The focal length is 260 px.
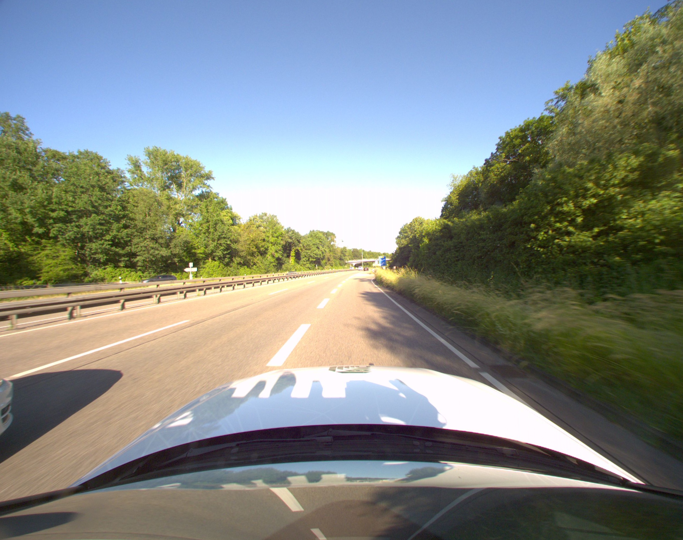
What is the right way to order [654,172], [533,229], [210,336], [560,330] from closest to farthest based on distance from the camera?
1. [560,330]
2. [210,336]
3. [654,172]
4. [533,229]

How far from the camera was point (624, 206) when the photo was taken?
768 centimetres

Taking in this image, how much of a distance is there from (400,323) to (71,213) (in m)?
50.5

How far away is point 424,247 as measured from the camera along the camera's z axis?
25.0 meters

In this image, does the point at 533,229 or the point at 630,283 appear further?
the point at 533,229

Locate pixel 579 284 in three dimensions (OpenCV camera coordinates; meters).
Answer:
(6.69, 0.45, 7.32)

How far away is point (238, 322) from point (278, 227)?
244ft

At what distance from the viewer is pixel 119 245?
135ft

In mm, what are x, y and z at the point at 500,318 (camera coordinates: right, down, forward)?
(2910, 932, 4811)

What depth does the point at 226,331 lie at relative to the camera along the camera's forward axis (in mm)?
6356

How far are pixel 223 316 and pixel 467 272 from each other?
12915 millimetres

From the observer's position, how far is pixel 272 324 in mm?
6970

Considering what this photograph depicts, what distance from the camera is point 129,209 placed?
39804 millimetres

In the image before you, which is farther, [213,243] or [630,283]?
[213,243]

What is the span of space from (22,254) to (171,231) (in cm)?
1709

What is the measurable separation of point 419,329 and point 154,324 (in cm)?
736

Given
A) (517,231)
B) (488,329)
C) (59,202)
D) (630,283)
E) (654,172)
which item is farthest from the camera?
(59,202)

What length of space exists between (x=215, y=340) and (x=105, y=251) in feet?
147

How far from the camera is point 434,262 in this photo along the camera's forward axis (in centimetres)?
1992

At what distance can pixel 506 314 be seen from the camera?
4.75 metres

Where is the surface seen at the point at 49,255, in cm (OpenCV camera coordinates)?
(-4006, -179, 3445)

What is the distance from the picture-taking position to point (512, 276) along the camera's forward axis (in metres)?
10.7

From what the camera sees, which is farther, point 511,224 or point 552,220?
point 511,224
